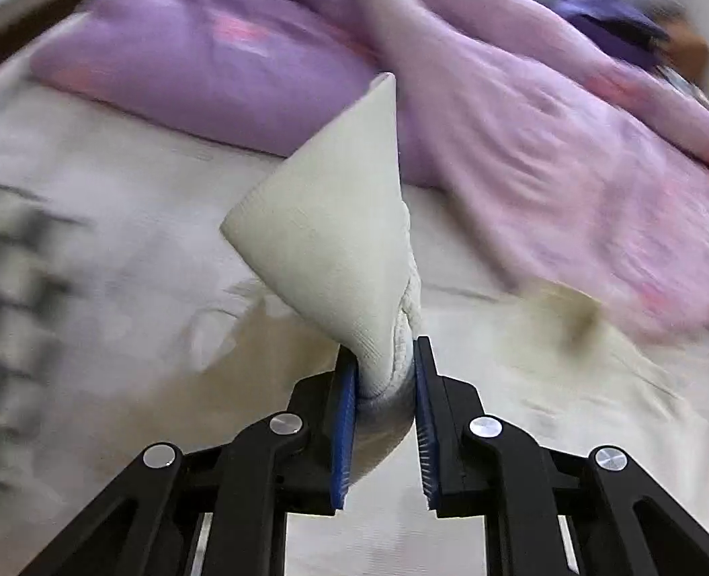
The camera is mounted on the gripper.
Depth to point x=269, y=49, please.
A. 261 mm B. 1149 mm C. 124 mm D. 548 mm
D
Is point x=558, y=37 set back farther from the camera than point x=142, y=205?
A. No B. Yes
B
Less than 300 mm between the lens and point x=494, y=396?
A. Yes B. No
B
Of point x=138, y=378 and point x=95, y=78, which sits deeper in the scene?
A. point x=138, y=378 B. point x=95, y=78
B
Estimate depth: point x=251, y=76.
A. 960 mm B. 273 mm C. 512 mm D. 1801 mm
C
